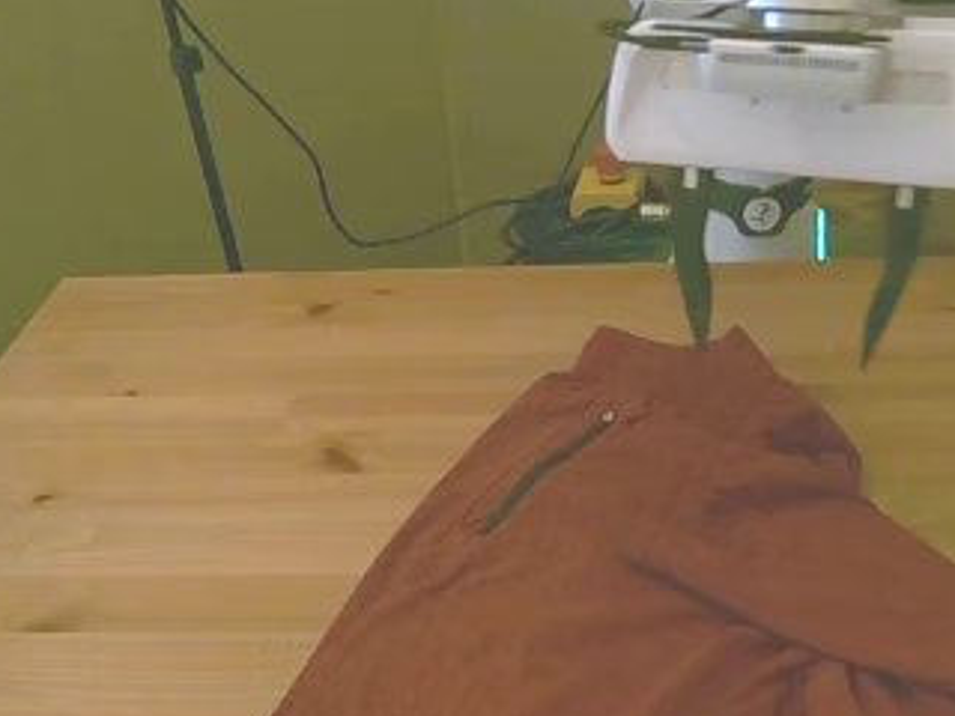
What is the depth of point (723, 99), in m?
0.58
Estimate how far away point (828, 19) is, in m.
0.54
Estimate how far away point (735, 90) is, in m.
0.57
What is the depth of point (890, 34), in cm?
54.6
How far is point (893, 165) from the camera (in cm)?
56.2
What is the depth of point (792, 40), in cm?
54.9
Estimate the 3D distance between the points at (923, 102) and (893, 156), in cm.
2.8
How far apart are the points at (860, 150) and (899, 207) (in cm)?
3.5
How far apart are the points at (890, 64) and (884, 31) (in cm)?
1.5
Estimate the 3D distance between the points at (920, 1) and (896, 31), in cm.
2.0
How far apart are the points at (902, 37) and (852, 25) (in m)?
0.02
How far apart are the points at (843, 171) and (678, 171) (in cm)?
8.4
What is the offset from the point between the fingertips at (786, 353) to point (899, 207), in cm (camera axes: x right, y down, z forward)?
4.7, -7.2, -4.9
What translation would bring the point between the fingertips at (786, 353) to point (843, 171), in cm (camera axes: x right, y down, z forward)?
1.9, -8.9, -5.2
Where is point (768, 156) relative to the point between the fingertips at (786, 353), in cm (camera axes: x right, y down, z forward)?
-1.7, -9.8, -4.4
